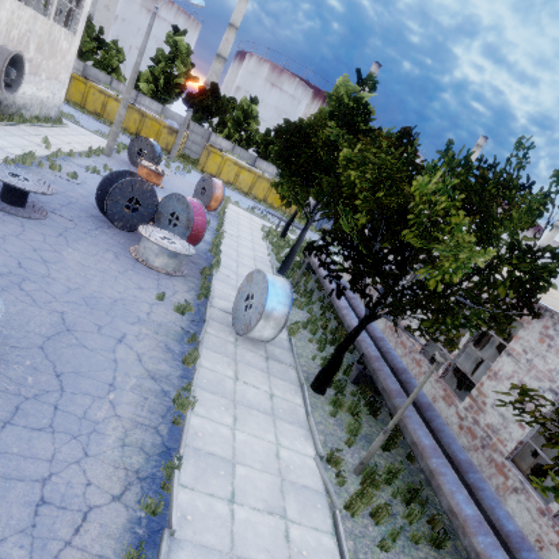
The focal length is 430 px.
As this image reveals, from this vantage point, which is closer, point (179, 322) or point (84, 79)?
point (179, 322)

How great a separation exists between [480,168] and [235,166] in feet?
124

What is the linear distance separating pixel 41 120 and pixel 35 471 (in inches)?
1130

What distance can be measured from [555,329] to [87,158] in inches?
960

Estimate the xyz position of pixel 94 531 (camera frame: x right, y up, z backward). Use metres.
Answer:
(-2.41, -3.27, -5.18)

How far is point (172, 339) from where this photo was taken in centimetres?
1090

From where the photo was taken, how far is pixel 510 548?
7542 mm

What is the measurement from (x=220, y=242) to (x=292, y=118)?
67364mm

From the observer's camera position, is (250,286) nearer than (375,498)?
No

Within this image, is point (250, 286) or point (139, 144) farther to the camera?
point (139, 144)

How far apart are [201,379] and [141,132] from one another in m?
40.4

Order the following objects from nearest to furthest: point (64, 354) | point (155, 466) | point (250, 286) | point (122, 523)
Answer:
point (122, 523) < point (155, 466) < point (64, 354) < point (250, 286)

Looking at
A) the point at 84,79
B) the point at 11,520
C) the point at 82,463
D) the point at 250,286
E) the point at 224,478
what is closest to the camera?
the point at 11,520

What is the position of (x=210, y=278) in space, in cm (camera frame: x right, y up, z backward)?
(-266, -7, -1680)

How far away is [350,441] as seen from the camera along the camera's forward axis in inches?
401

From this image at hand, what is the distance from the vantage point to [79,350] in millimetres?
8592

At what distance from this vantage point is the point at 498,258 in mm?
8164

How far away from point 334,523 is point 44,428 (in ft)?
17.2

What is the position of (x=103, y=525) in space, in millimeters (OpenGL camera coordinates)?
(-2337, -3270, -5315)

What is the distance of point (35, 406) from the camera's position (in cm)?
668

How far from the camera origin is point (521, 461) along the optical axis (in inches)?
582

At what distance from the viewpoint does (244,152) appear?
2095 inches

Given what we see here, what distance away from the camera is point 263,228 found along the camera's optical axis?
3218cm
